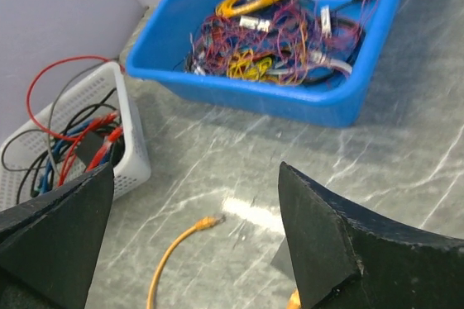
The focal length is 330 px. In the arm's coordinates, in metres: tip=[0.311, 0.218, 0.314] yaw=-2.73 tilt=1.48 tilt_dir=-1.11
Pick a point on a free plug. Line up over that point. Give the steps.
Free plug: pixel (208, 223)
Spot straight below the gripper: (336, 276)
Offset right in the picture ≈ -0.160 m
Offset up in the picture ≈ 0.084 m
Picture right, in the arm's axes = (cos(yaw), sin(yaw)) = (cos(-2.73), sin(-2.73)) = (-0.916, -0.400)
Picture up, in the arm's axes = (-sin(yaw), cos(yaw)) = (0.400, -0.916)
Move = offset right * picture right + offset up * picture up = -0.160 * (-0.916, -0.400) + 0.084 * (0.400, -0.916) = (0.180, -0.013) m
Target = tip + move = (0.311, 0.218) + (0.180, -0.013) = (0.491, 0.205) m
Length of the move = sqrt(0.180^2 + (-0.013)^2) = 0.180 m
Lined up before moving (within 0.02 m)? 0.180 >= 0.02, so no
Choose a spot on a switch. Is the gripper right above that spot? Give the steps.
Switch: pixel (281, 253)
Spot straight below the gripper: (336, 276)
Offset right in the picture ≈ -0.060 m
Offset up in the picture ≈ 0.033 m
Picture right, in the arm's axes = (cos(yaw), sin(yaw)) = (cos(-2.73), sin(-2.73)) = (-0.916, -0.400)
Picture up, in the arm's axes = (-sin(yaw), cos(yaw)) = (0.400, -0.916)
Move = offset right * picture right + offset up * picture up = -0.060 * (-0.916, -0.400) + 0.033 * (0.400, -0.916) = (0.068, -0.006) m
Target = tip + move = (0.311, 0.218) + (0.068, -0.006) = (0.379, 0.212) m
Length of the move = sqrt(0.068^2 + (-0.006)^2) = 0.068 m
Lined up (within 0.02 m)? 0.068 >= 0.02, so no
